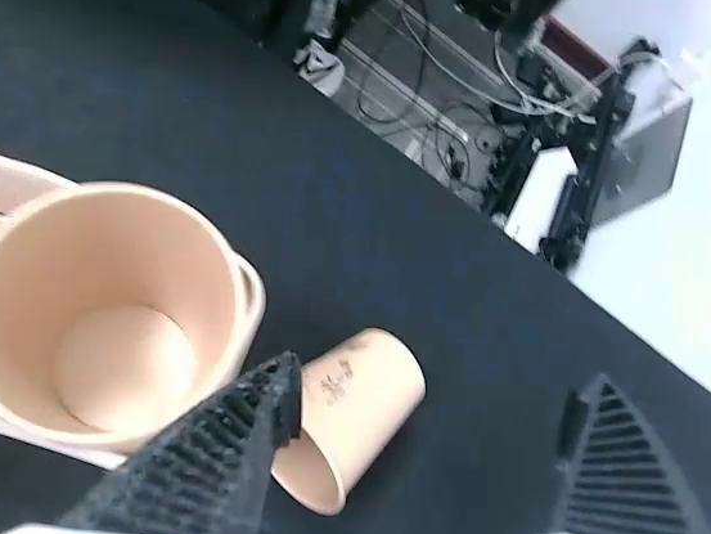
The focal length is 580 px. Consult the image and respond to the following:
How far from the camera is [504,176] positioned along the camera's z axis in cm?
126.1

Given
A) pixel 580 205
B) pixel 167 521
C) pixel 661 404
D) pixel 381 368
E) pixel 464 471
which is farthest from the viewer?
pixel 580 205

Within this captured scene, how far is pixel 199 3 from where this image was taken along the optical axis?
1.388 ft

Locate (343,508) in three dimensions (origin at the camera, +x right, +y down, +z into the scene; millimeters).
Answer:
(-7, 145, 348)

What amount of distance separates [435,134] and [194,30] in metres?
1.001

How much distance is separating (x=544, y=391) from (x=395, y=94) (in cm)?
103.8

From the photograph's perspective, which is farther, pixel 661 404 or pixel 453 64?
pixel 453 64

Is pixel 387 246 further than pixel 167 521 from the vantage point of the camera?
Yes

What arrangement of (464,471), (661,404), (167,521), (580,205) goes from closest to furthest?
(167,521) → (464,471) → (661,404) → (580,205)

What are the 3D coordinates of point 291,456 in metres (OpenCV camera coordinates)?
(-0.037, 0.108, 0.333)

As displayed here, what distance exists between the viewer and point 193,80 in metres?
0.401

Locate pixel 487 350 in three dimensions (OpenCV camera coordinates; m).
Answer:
(0.096, 0.061, 0.429)

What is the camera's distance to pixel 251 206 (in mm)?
390

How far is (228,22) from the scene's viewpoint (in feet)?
1.403

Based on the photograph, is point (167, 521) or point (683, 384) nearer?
point (167, 521)

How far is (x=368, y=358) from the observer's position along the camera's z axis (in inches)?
12.53

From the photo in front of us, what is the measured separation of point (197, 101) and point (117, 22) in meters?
0.073

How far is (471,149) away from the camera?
1.383 metres

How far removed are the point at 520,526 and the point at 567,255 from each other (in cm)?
77.0

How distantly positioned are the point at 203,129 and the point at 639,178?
1.040 m

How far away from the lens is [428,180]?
0.460 metres

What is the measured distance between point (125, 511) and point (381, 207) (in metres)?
0.361

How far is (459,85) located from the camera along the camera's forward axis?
1.436 meters
